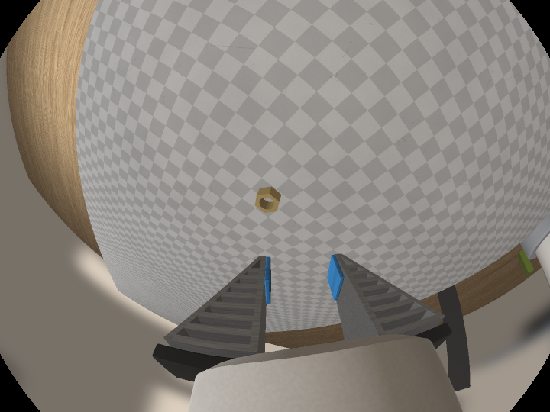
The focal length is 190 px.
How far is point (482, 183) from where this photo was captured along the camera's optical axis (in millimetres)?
89

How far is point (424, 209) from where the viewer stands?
0.391ft

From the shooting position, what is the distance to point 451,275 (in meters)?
0.169

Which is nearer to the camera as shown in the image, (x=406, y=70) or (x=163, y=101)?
(x=406, y=70)

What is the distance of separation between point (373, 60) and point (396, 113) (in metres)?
0.031

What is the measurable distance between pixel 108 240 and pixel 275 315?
369 mm

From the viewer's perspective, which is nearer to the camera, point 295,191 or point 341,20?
point 341,20

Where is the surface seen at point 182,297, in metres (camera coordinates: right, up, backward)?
(-0.222, -0.222, -0.396)

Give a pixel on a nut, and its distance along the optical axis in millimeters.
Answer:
(266, 204), 141 millimeters

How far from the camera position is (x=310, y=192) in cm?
13.1

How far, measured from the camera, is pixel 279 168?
0.403 feet

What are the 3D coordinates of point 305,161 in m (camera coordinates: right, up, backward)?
(0.018, 0.027, -0.116)

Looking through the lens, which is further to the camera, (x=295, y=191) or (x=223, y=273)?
(x=223, y=273)

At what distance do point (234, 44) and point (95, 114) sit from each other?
0.484 feet

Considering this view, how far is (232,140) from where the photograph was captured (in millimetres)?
115

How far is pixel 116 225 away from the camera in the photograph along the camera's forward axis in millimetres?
232

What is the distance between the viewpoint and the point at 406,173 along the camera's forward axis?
105 mm

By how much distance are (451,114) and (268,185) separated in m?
0.131
